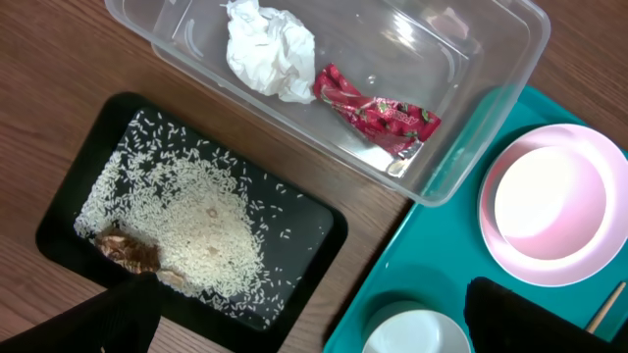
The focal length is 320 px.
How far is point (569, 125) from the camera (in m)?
0.349
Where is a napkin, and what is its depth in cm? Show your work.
Pixel: (267, 51)
Edge pixels: (227, 53), (314, 50)
Span in the image = √((314 - 227)² + (53 - 50)²) = 87 px
True span ≈ 8.5 cm
Depth = focal length × true span / span in the image = 320 × 8.5 / 87 = 31.3 cm
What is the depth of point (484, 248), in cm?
37.7
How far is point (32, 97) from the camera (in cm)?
33.2
